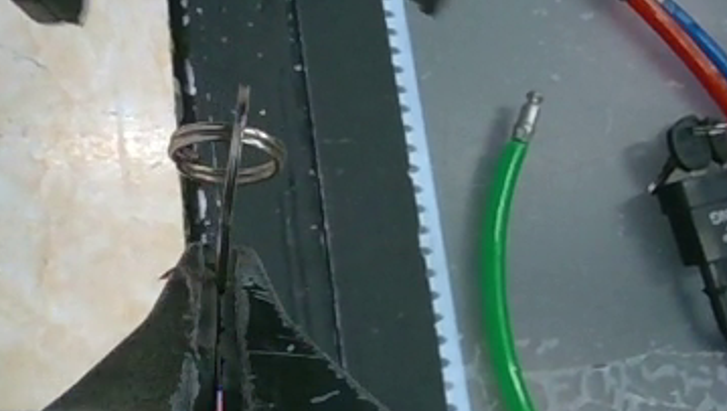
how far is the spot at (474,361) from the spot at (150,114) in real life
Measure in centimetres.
19.9
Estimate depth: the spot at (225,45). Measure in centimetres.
43.0
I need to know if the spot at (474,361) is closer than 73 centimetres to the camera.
Yep
